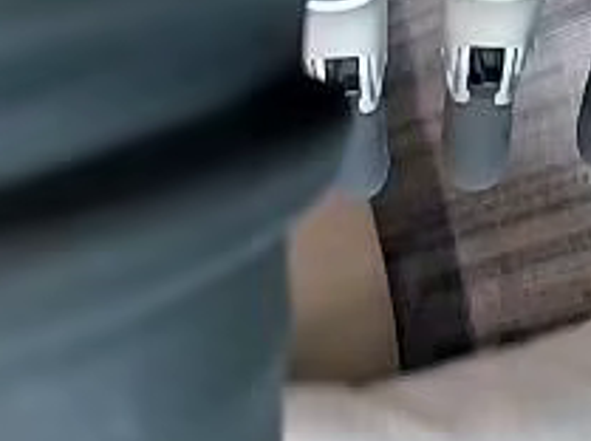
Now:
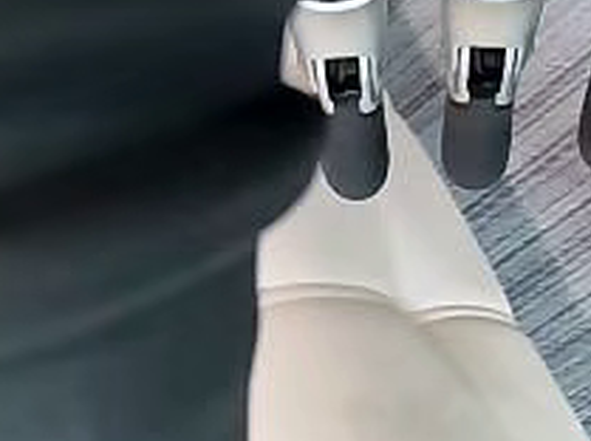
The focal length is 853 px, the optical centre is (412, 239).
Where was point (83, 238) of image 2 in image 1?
on the gripper
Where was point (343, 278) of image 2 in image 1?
hidden
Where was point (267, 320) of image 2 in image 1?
hidden
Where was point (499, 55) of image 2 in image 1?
on the gripper
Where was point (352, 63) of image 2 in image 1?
on the gripper
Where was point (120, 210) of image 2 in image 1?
on the gripper
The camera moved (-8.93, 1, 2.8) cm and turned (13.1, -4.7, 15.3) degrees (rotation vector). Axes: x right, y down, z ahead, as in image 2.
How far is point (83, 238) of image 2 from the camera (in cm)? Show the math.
Same point in image 1: it moves with the camera, so can't triangulate
Depth: about 5.1 cm
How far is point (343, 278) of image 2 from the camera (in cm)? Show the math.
Same point in image 1: hidden, so can't triangulate
Depth: about 41.8 cm
